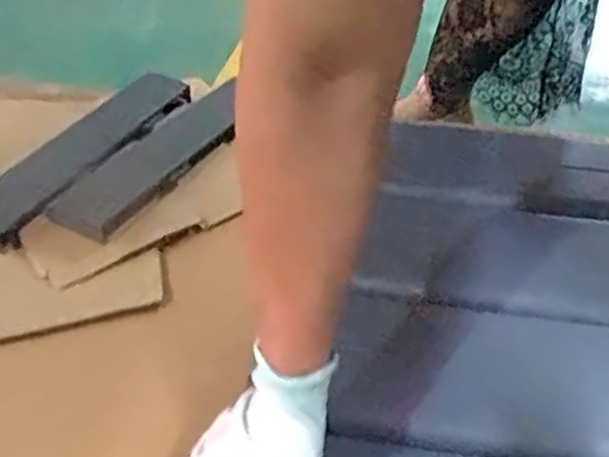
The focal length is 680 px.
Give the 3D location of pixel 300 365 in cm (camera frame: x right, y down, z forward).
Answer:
(-0.2, 8.2, 40.5)

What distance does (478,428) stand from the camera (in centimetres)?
50.8

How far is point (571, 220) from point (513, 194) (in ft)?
0.24

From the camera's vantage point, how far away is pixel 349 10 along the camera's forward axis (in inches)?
13.02

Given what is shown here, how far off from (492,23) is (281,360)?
1.829 ft

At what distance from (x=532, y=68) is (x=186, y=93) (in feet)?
1.50

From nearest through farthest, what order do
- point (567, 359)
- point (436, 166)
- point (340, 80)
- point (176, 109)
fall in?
point (340, 80), point (567, 359), point (436, 166), point (176, 109)

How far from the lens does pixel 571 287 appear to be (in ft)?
2.00

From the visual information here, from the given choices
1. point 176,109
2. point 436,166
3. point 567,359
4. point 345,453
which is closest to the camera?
point 345,453

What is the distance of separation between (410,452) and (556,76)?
56.2 cm

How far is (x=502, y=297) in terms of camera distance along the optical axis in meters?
0.60

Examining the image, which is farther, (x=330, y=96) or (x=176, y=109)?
(x=176, y=109)

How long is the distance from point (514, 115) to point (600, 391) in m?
0.47

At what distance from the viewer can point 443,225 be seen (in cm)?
70.2

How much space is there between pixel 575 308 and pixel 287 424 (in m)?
0.31

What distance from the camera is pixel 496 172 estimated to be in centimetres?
75.7

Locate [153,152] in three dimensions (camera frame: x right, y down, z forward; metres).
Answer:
(-0.179, -0.090, 0.864)

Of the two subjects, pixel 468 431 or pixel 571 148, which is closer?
pixel 468 431

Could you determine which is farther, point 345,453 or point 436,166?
point 436,166

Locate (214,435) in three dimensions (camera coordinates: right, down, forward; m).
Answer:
(-0.058, 0.137, 0.452)

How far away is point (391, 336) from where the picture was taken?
22.71 inches

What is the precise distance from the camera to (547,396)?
20.60 inches

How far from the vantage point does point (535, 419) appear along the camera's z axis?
20.10 inches
